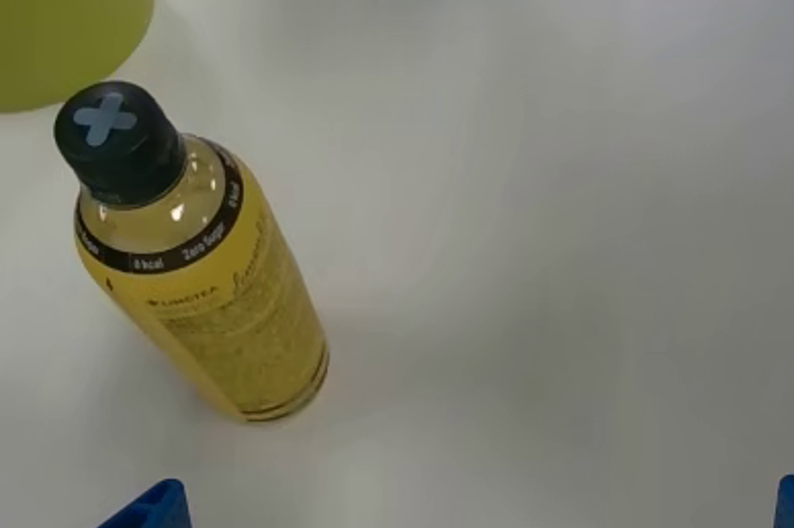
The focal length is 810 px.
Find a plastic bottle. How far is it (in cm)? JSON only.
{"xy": [193, 248], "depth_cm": 25.3}
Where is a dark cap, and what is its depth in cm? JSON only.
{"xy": [121, 142], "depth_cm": 22.2}
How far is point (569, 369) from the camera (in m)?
0.411
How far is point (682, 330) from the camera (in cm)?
42.3
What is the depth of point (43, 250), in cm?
43.7
